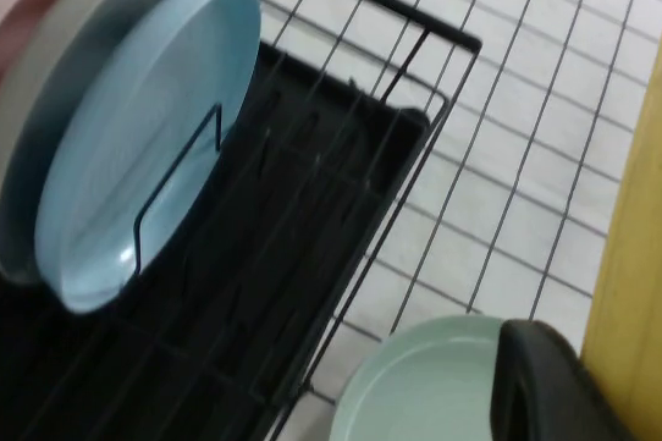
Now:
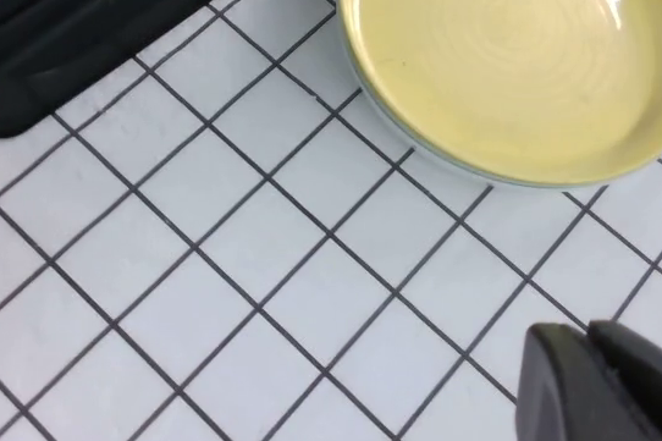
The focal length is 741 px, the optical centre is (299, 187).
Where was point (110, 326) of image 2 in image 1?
out of view
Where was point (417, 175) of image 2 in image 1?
out of view
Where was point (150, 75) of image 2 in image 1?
out of view
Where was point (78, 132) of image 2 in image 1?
out of view
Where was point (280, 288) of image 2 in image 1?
out of view
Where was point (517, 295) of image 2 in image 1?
out of view
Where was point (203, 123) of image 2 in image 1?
out of view
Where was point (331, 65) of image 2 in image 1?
out of view
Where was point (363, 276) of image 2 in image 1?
out of view
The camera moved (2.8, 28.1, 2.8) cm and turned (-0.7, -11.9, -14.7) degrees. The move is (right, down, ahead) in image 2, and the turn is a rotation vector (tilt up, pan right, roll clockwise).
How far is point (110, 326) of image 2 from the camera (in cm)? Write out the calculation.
Match in image 1: out of view, so can't triangulate
Estimated depth ≈ 36.4 cm
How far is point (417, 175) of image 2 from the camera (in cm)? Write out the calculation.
Match in image 1: out of view, so can't triangulate
Estimated depth ≈ 41.2 cm
